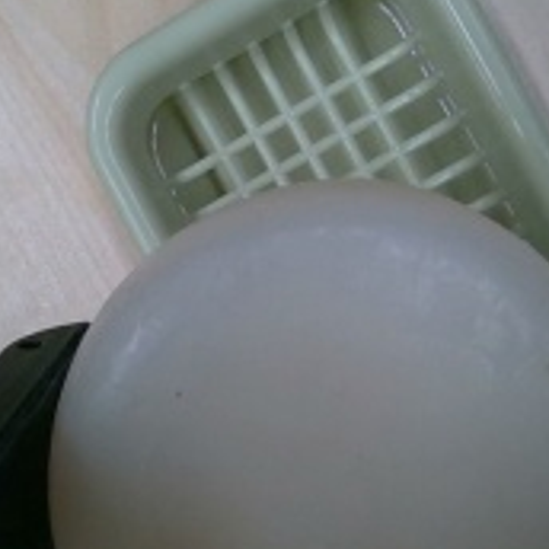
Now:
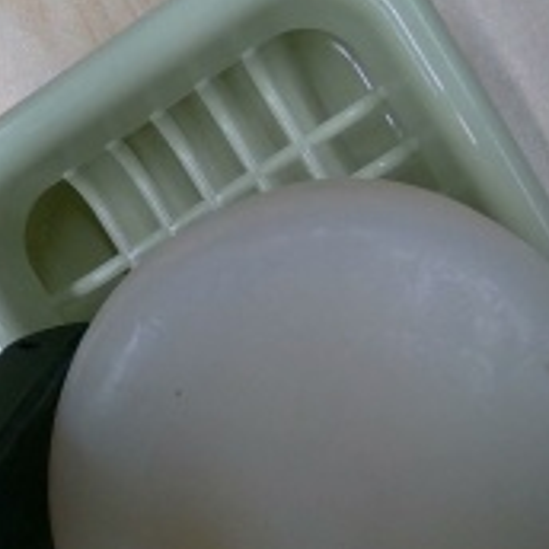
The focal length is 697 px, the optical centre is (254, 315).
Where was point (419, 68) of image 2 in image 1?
[447, 14]
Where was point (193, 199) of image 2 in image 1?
[272, 112]
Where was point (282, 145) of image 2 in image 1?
[343, 75]
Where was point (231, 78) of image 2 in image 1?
[307, 23]
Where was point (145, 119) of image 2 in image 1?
[242, 48]
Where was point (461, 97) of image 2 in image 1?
[475, 35]
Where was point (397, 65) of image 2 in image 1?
[431, 11]
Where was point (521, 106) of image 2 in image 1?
[519, 60]
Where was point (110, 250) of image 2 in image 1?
[203, 155]
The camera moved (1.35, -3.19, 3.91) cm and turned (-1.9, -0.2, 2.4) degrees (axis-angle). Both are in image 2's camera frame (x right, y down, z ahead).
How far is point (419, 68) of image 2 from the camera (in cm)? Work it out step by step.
Match in image 1: (447, 14)
Lens distortion: small
Without the rotation = (447, 14) rotated by (1.9, 0.2, -2.4) degrees = (439, -22)
Shift in y = -22 - 68 = -90 px
Pixels from centre = -22 - 315 = -337 px
Depth = (focal length · move down - pixels from centre · move ahead) / shift = (697 · (-3.19) - (-337) · 3.91) / (-90) = (-2223.43 - (-1317.67)) / (-90) = -905.76 / (-90) = 10.1 cm
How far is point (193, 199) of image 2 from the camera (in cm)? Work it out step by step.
Match in image 1: (272, 112)
Lens distortion: small
Without the rotation = (272, 112) rotated by (1.9, 0.2, -2.4) degrees = (266, 86)
Shift in y = 86 - 199 = -113 px
Pixels from centre = 86 - 315 = -229 px
Depth = (focal length · move down - pixels from centre · move ahead) / shift = (697 · (-3.19) - (-229) · 3.91) / (-113) = (-2223.43 - (-895.39)) / (-113) = -1328.04 / (-113) = 11.8 cm
